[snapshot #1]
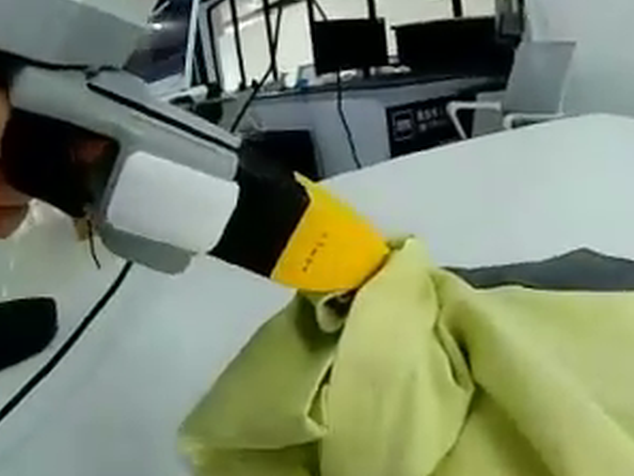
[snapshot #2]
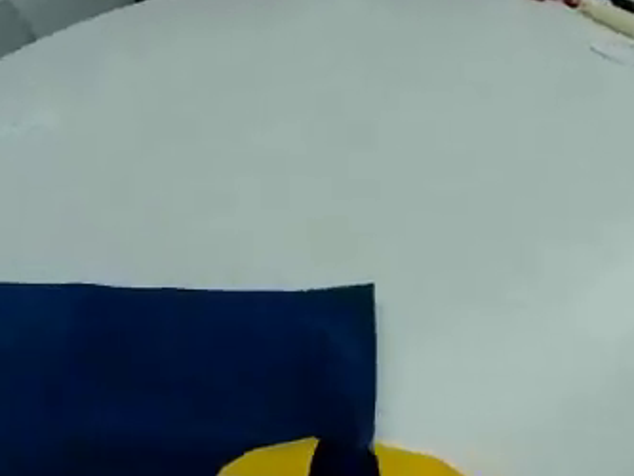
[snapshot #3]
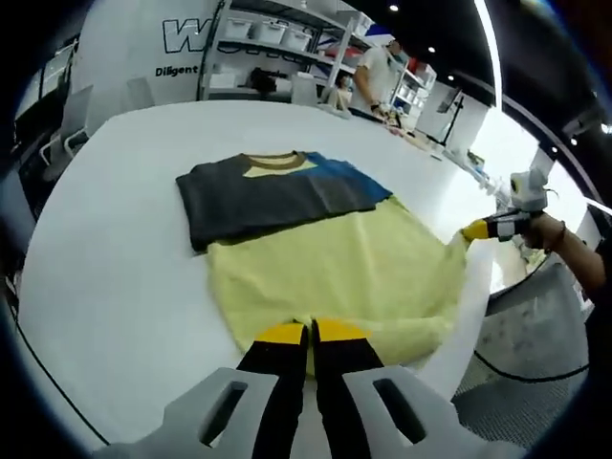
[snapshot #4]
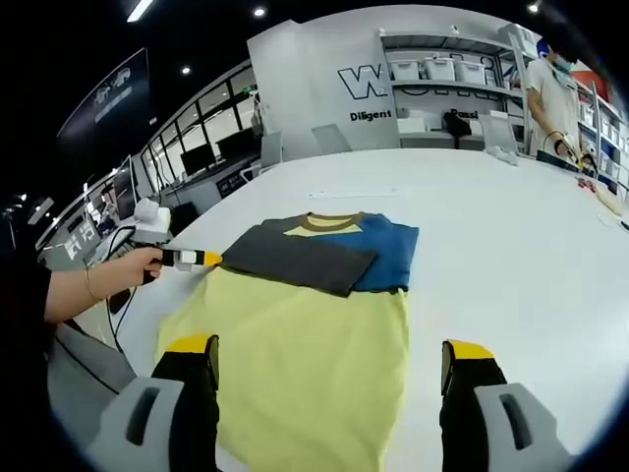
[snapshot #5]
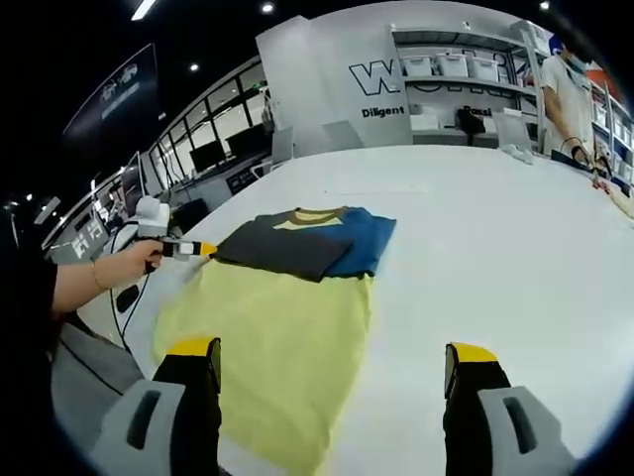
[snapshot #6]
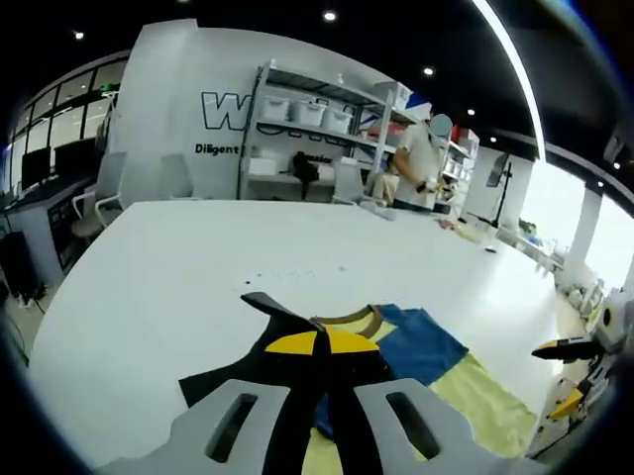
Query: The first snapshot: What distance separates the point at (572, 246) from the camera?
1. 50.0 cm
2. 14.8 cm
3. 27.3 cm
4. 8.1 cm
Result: 3.
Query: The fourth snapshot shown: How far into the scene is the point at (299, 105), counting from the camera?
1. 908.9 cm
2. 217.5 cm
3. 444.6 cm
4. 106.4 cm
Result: 2.
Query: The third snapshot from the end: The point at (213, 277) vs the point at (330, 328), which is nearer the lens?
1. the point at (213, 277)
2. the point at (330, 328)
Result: 2.
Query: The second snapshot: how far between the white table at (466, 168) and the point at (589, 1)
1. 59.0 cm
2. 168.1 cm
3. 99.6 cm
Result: 3.
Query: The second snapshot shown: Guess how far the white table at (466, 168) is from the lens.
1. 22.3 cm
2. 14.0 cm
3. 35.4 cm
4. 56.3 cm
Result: 1.
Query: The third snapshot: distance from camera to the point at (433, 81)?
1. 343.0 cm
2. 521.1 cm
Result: 1.
